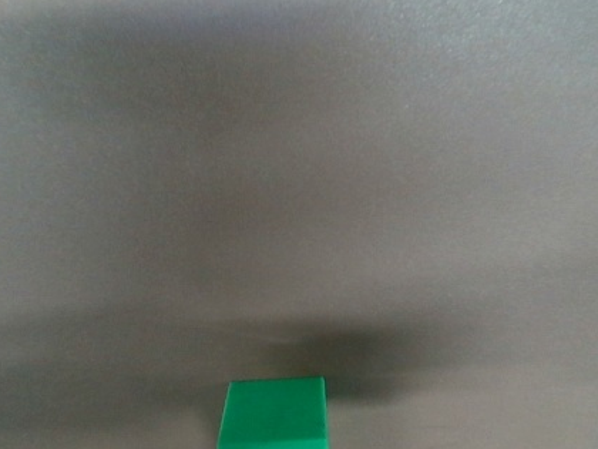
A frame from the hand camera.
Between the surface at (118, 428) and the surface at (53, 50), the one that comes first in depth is the surface at (53, 50).
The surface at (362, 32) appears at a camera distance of 16.3 centimeters.
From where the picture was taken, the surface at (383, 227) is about 18.2 centimeters away.
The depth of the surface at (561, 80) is 16.6 centimeters.
